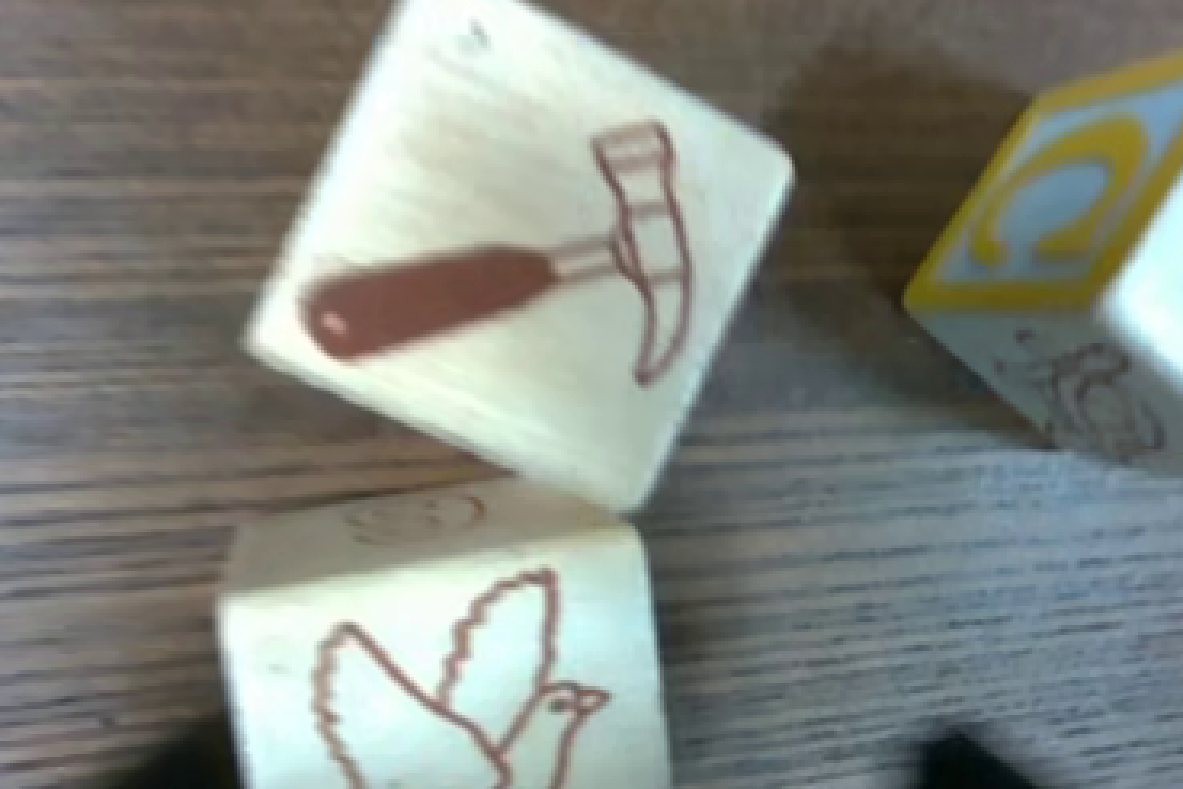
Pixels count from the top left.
1. Estimate the distance between the camera and the pale wooden letter cube seen at (546, 203). [centimetres]
7.4 cm.
2. Planning a pinch grasp on the pale wooden letter cube seen at (546, 203): how wide is it, in centimetres?
3.1 cm.
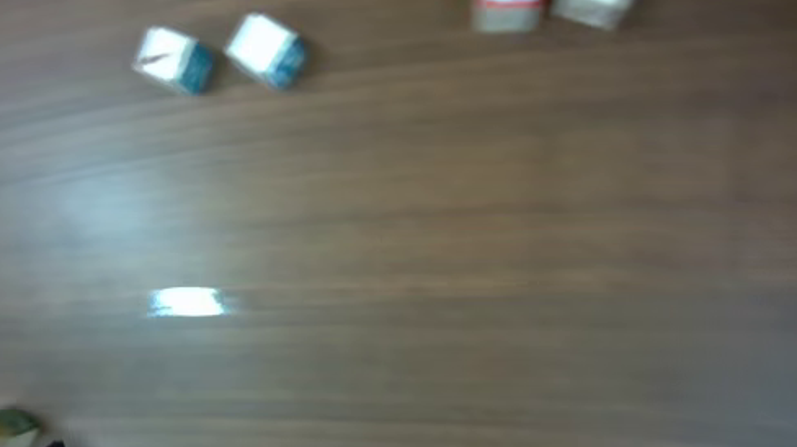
3. Estimate the distance between the camera and the cube seen at (267, 51). [centimetres]
33.6 cm.
4. Planning a pinch grasp on the cube seen at (267, 51): how wide is it, in centimetres?
4.7 cm.
